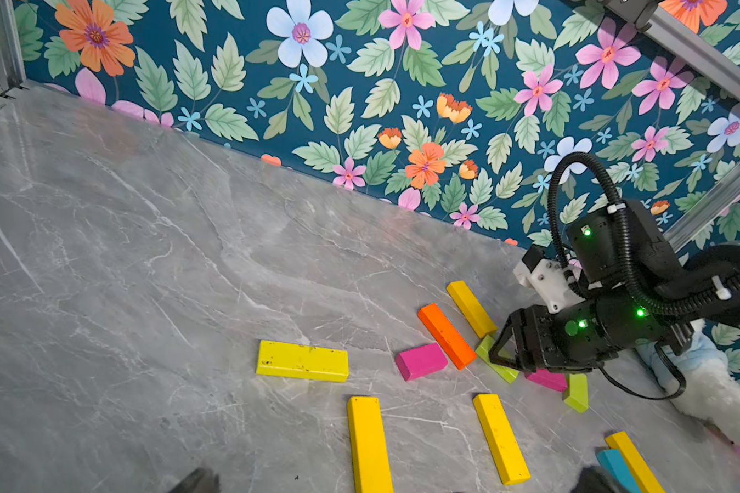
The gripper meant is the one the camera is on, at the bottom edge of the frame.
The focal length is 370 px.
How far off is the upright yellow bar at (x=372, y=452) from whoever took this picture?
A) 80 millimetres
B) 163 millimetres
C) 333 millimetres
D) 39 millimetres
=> C) 333 millimetres
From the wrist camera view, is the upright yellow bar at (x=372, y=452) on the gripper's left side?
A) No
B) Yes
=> B) Yes
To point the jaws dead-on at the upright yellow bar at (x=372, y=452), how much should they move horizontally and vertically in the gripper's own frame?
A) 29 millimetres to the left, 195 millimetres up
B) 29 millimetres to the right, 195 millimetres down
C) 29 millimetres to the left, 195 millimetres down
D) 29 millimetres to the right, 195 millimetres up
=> C) 29 millimetres to the left, 195 millimetres down
